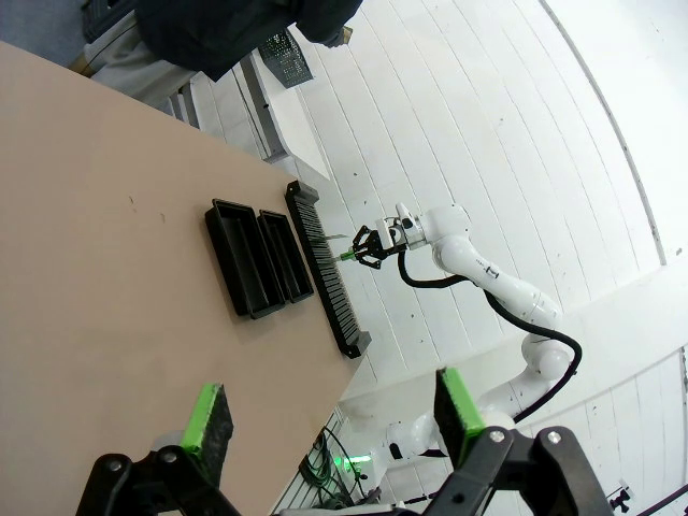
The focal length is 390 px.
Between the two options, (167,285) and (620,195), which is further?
(620,195)

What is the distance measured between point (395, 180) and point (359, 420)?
1413mm

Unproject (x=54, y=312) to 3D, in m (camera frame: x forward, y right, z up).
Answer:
(0.259, -0.239, -0.041)

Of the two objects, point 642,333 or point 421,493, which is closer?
point 642,333

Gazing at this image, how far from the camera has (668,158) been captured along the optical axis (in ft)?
5.57

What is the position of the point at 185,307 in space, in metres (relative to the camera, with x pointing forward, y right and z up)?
(0.446, -0.191, -0.055)

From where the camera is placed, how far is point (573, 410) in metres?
1.83

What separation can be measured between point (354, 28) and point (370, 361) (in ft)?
6.74

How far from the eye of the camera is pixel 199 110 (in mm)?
2547

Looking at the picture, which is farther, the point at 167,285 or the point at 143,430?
the point at 167,285

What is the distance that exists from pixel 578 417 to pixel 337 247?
174.8 centimetres

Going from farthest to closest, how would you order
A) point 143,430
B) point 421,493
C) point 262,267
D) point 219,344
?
point 421,493, point 262,267, point 219,344, point 143,430

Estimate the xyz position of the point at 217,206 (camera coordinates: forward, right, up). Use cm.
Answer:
(55.7, -18.7, 8.4)

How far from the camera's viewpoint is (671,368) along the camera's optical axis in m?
1.69

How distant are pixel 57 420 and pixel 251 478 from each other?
27.0 centimetres

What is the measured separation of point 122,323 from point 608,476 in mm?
2716

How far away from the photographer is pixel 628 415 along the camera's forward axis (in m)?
1.76

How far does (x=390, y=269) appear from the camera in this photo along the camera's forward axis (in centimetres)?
213.2

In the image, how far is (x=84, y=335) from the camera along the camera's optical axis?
284mm

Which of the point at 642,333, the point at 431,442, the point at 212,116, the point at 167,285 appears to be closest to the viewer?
the point at 167,285

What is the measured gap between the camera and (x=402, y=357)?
2.12 m

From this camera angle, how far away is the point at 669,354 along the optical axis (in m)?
1.67

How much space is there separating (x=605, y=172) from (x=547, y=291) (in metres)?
0.79
